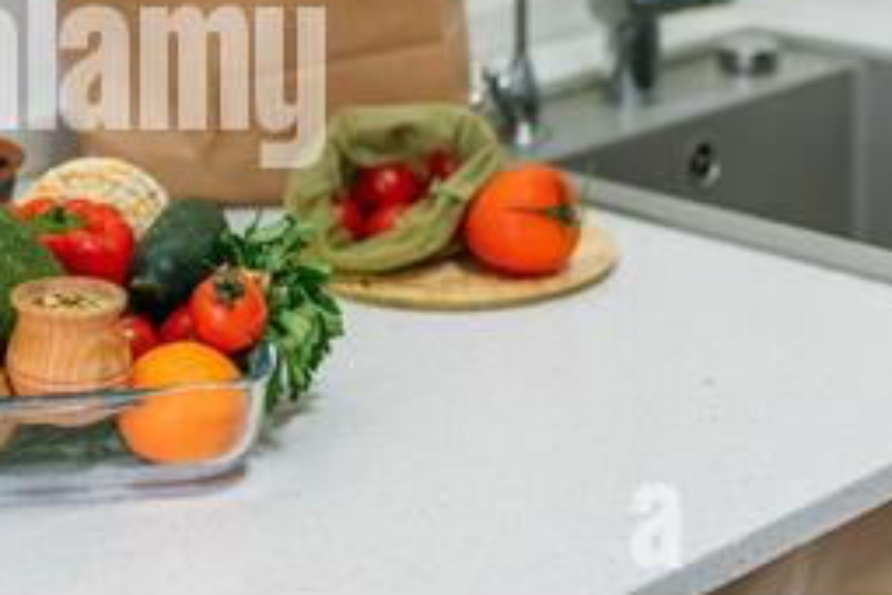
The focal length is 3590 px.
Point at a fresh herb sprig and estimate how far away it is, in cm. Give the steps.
Position in the image: (288, 302)
Opposite edges: (271, 225), (309, 390)
Apparent size = sqrt((309 - 271)^2 + (390 - 225)^2) = 169 px
Real size: about 9.7 cm
Depth = focal length * real size / apparent size = 3590 * 9.7 / 169 = 206.1 cm
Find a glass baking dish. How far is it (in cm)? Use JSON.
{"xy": [40, 439], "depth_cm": 198.7}
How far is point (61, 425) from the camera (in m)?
1.973
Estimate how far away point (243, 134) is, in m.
2.395
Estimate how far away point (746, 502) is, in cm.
196.1
